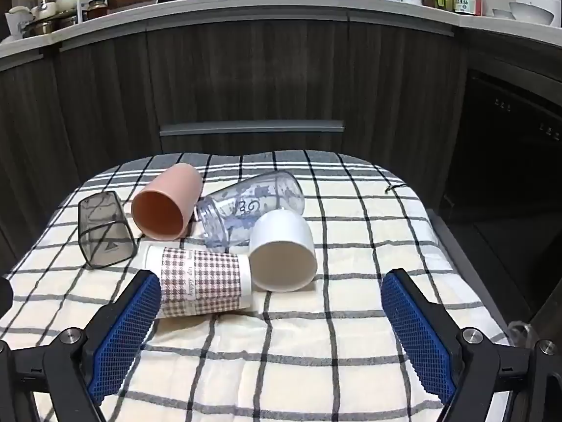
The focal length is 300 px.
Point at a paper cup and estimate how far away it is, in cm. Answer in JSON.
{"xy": [200, 280], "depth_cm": 24.3}
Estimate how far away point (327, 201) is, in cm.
43.9
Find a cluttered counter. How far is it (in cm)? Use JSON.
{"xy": [267, 0], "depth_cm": 70.4}
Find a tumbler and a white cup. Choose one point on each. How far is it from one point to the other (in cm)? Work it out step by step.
Tumbler: at (252, 207), depth ≈ 34.0 cm
White cup: at (284, 251), depth ≈ 27.2 cm
Difference across the image ≈ 4.9 cm
Depth difference = 34.0 − 27.2 = 6.8 cm
Distance = √(difference across the image² + depth difference²) = √(4.9² + 6.8²) = 8.4 cm
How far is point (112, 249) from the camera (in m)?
0.35
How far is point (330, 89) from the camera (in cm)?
86.0
